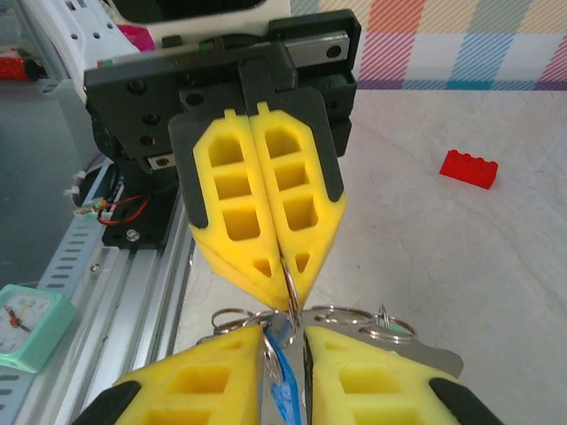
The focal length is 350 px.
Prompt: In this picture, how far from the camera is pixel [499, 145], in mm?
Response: About 506 millimeters.

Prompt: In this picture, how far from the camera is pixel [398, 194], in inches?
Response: About 17.2 inches.

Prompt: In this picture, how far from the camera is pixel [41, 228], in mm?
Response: About 396 millimeters.

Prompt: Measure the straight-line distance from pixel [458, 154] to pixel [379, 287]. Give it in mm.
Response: About 229 millimeters.

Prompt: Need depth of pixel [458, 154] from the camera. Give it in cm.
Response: About 45.4 centimeters.

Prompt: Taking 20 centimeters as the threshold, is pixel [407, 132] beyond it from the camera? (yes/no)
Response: Yes.

